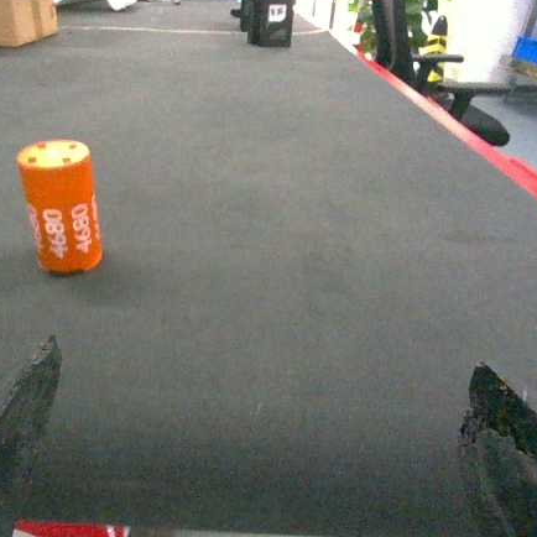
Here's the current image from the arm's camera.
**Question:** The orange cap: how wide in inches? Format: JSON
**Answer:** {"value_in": 1.7}

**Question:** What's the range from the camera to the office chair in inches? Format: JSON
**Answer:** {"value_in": 68.9}

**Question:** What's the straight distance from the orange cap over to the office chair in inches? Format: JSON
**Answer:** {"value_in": 71.7}

